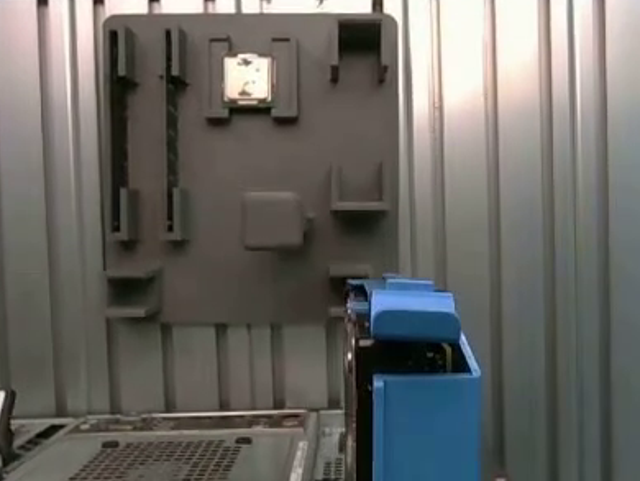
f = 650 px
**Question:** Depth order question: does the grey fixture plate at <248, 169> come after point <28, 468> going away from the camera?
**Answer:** yes

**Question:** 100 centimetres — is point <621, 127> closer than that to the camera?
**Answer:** yes

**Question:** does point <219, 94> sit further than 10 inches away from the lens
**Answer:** yes

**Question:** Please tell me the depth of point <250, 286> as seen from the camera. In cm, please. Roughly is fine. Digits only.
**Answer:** 47

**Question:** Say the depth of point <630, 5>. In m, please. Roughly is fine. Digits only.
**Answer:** 0.46

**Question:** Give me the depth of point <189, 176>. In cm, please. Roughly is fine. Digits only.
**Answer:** 46

